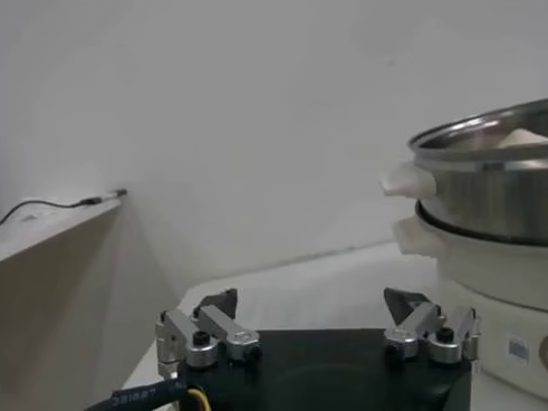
1. Would you say pixel (429, 51) is behind pixel (243, 222), depth-wise, from the camera's view? Write 1 for yes and 0 for no.
0
2. Distance, pixel (429, 51) to pixel (404, 177) in centimeters? No need to be exact.
39
3. Next, the distance between pixel (148, 368) and pixel (243, 222). [centimeters] No need to be exact.
31
4. Distance, pixel (141, 19) to pixel (174, 82) in centimeters? No need to be exact.
12
5. the depth at pixel (174, 82) in centimeters? No need to be exact.
67
